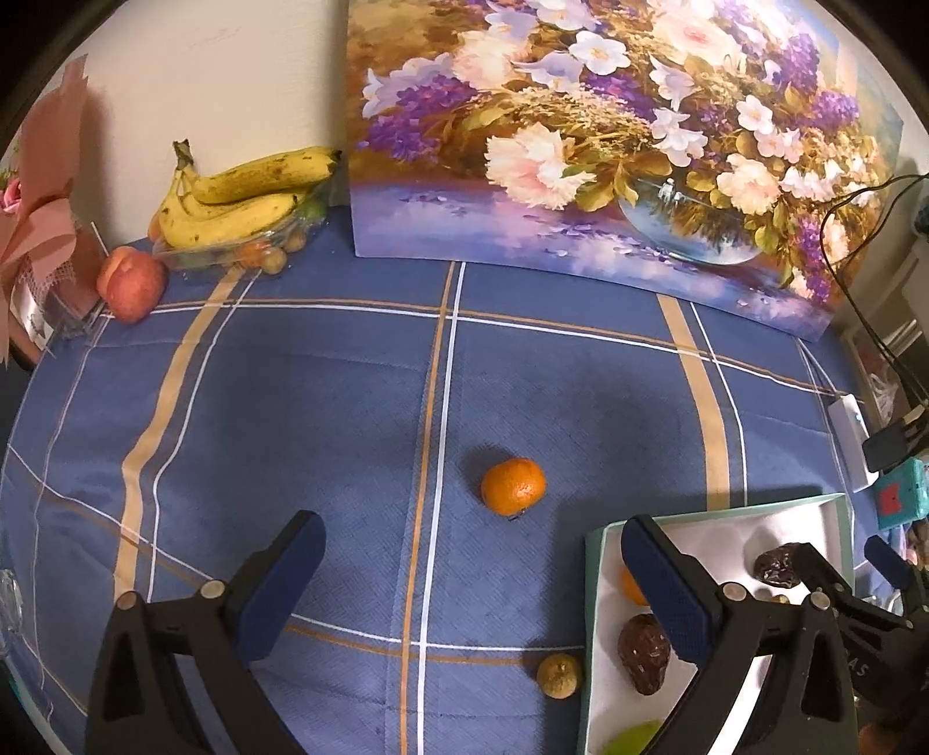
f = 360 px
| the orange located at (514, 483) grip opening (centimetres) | 3.5 |
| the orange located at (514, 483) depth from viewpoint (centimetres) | 18.1 |
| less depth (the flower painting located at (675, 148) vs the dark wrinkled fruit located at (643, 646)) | dark wrinkled fruit |
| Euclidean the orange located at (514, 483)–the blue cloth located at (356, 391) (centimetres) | 12.0 |
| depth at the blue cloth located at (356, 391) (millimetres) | 229 |
